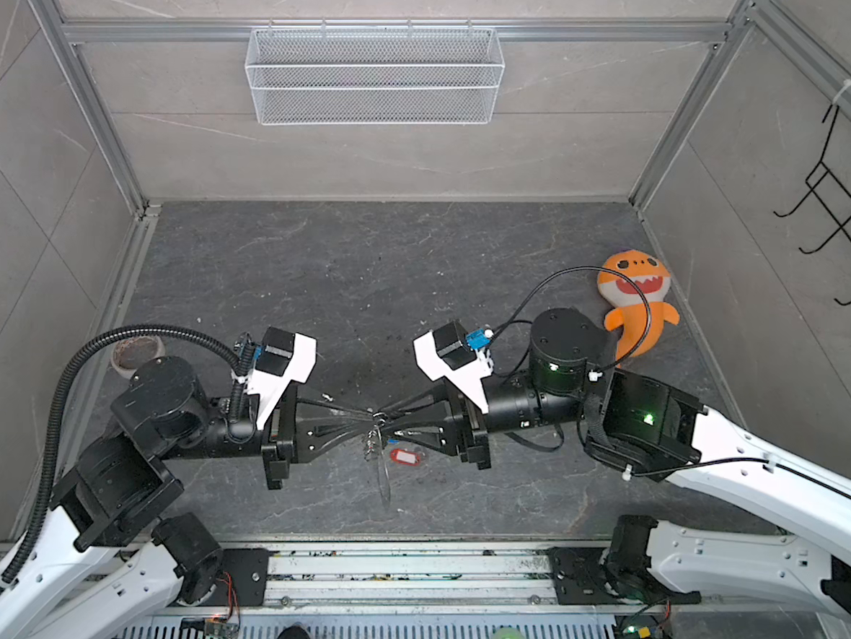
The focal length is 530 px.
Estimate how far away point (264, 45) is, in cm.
93.4
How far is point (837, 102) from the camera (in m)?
0.724
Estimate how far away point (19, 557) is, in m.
0.436
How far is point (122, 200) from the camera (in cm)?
121.6
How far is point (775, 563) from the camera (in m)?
0.521
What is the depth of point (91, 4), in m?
0.907
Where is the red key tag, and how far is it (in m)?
(401, 455), 0.858 m
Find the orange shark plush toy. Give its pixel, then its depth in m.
(635, 283), 0.982 m
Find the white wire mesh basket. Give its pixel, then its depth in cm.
(290, 83), 95.2 cm
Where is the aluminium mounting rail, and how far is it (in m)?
(341, 577), 0.763 m
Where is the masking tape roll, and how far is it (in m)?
(130, 353), 0.982 m
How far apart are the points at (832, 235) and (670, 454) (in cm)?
55.7
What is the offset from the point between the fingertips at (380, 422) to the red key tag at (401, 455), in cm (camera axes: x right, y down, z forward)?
4.3, 16.3, 32.3
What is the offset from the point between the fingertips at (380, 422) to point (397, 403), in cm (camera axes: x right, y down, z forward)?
1.7, -2.0, -0.3
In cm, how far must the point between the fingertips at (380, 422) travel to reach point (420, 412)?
5.0
